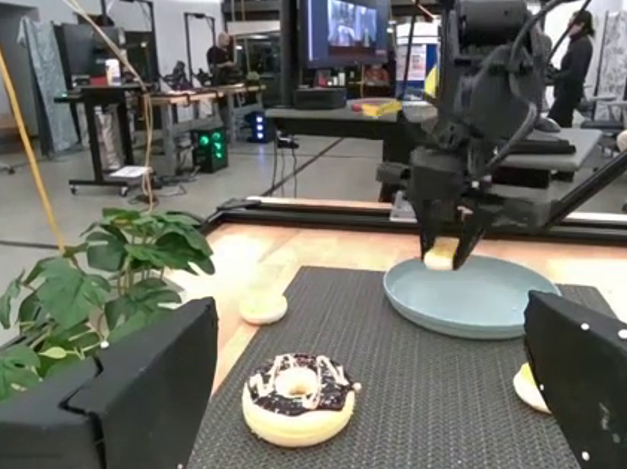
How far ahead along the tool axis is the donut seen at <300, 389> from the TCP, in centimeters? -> 19.4 centimeters
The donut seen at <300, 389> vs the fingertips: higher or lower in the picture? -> lower
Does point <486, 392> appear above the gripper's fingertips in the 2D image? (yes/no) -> no
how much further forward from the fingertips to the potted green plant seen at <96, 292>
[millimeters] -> 224 millimeters
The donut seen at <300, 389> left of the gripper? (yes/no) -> yes
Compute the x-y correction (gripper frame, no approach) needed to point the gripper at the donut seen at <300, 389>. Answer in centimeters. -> left by 2.8 centimeters; down by 18.0 centimeters
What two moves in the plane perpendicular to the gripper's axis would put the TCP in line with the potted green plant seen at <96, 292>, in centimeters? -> left by 18.1 centimeters; down by 11.7 centimeters
